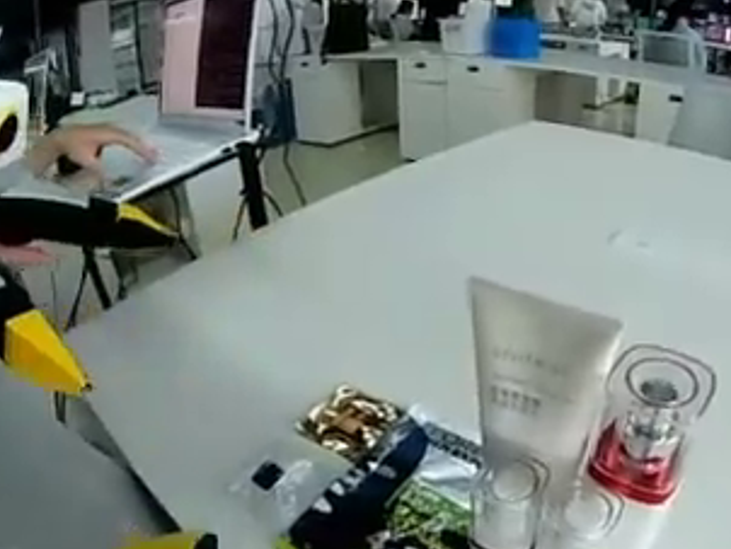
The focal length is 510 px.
Between point (461, 119) and point (182, 463), the lens is nearest to point (182, 463).
Going straight from point (277, 71) to point (214, 42) covers 3.46 metres.
Along the camera's viewing axis, point (572, 257) is 0.57 metres out.
The distance from the camera to point (294, 76) is 3.76 metres.
From where the picture was taken, point (277, 71) is about 3.90 metres away.
